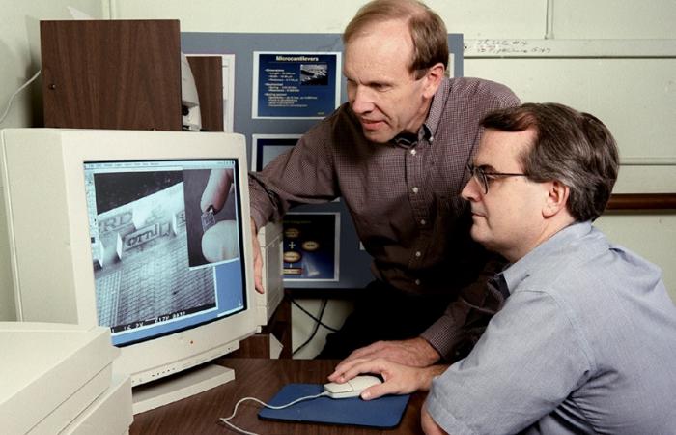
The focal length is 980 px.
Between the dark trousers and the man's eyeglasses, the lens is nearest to the man's eyeglasses.
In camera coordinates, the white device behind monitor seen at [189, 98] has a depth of 247 cm.
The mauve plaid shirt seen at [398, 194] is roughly 53 cm across.
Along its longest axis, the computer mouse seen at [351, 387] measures 12 cm.
